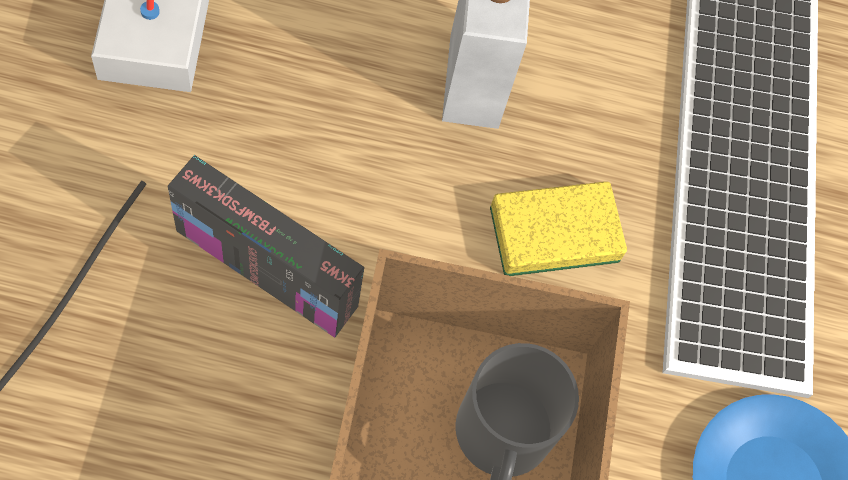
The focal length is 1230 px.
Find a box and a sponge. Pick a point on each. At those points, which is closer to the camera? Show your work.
Box: pixel (265, 246), depth ≈ 97.9 cm
Sponge: pixel (557, 228), depth ≈ 108.7 cm
Compare the depths: 97.9 < 108.7
Answer: box
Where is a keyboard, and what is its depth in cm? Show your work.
Pixel: (745, 197)
Opposite edges: (674, 196), (814, 199)
Span in the image = sqrt((814 - 674)^2 + (199 - 196)^2) = 140 px
Actual span ≈ 13.3 cm
Distance = focal length * actual span / span in the image = 1230 * 13.3 / 140 = 116.8 cm
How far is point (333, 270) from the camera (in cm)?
97.7
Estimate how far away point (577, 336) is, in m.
1.035
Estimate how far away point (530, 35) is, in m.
1.195
